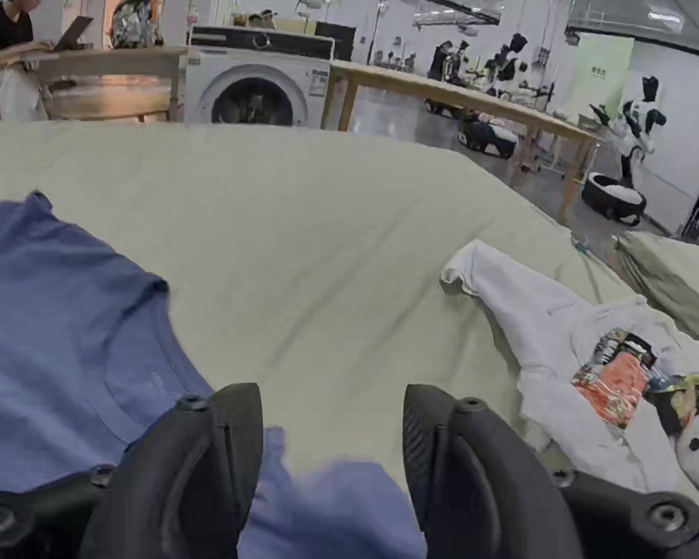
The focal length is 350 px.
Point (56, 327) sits 24.2 cm from the camera.
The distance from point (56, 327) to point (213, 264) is 17.9 cm.
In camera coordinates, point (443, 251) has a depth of 48.1 cm.
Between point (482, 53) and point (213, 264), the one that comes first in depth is point (213, 264).
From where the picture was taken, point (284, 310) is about 33.7 cm away.
